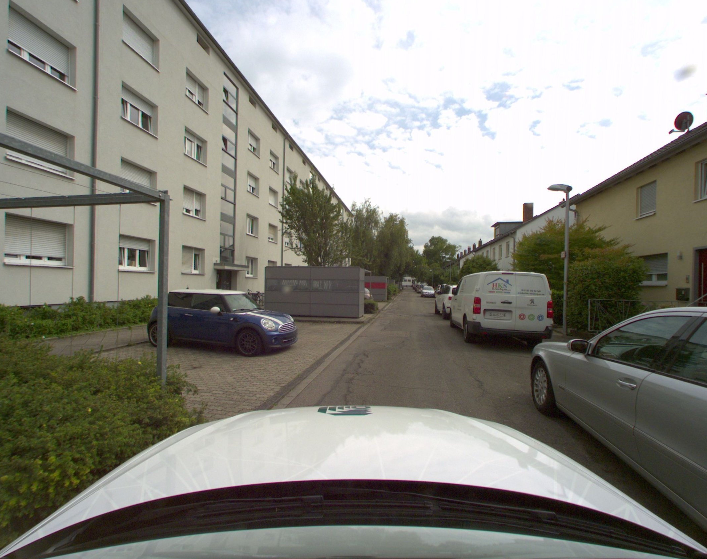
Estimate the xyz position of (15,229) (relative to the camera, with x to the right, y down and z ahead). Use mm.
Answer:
(-9462, -1369, 8629)

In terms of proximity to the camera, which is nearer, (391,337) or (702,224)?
(391,337)

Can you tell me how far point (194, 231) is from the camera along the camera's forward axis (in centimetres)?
1576

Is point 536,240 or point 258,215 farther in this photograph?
point 258,215

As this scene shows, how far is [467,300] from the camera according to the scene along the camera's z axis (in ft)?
28.9

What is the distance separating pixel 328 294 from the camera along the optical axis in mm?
14559

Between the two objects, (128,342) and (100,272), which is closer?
(128,342)

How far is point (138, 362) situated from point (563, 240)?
45.4 feet

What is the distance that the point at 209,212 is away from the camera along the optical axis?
1690cm

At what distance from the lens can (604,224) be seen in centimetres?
1523

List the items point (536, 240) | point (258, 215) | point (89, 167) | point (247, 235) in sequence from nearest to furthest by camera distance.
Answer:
point (89, 167)
point (536, 240)
point (247, 235)
point (258, 215)

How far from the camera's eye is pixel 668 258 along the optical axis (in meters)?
11.5

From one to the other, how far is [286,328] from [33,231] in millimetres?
8309

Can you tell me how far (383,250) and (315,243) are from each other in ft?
84.6

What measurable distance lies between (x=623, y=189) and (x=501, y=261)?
18823 millimetres

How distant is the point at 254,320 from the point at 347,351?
2232 mm

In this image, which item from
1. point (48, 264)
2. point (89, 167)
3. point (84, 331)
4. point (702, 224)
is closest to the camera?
point (89, 167)

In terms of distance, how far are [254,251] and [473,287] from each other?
17026 mm

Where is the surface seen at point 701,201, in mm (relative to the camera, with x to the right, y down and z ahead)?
(10527, -2316, 10298)

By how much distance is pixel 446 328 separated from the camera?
453 inches

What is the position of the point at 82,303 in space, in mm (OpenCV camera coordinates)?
(-8176, 708, 9342)

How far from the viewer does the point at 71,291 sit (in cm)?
989

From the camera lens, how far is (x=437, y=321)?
44.5ft
